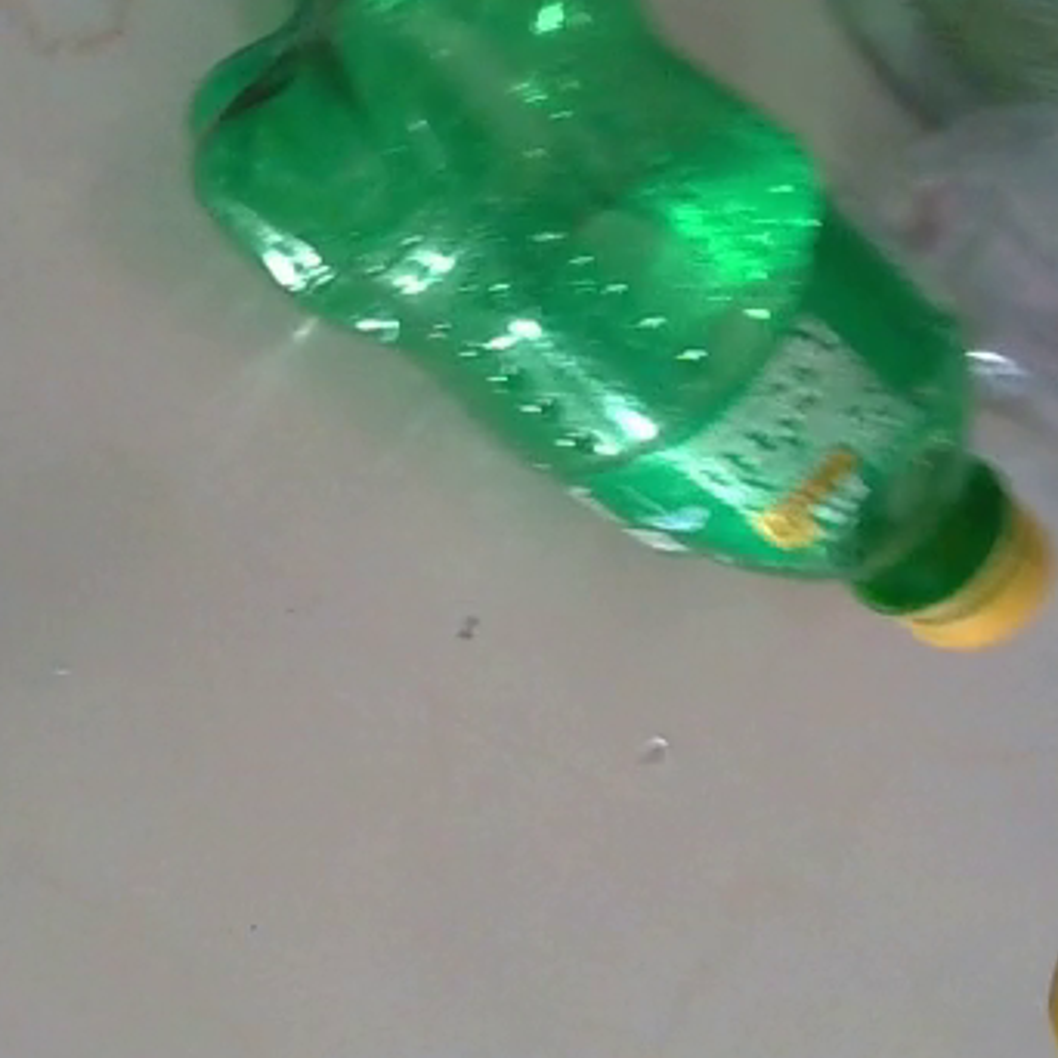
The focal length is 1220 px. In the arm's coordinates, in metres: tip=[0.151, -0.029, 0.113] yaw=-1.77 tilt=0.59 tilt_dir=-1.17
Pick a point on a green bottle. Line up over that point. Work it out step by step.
Green bottle: pixel (589, 354)
Spot straight below the gripper: (111, 663)
Gap right in the image ≈ 0.048 m
Gap up in the image ≈ 0.044 m
Image right, in the arm's axes = (cos(yaw), sin(yaw)) = (cos(-1.77), sin(-1.77)) = (-0.198, -0.980)
Image up, in the arm's axes = (-sin(yaw), cos(yaw)) = (0.980, -0.198)
Move = gap right × image right + gap up × image up = 0.048 × (-0.198, -0.980) + 0.044 × (0.980, -0.198) = (0.034, -0.056) m
New position = tip + move = (0.151, -0.029) + (0.034, -0.056) = (0.185, -0.085) m
Length of the move = √(0.034² + (-0.056)²) = 0.066 m
Lined up before the move (within 0.02 m)? 0.066 ≥ 0.02, so no
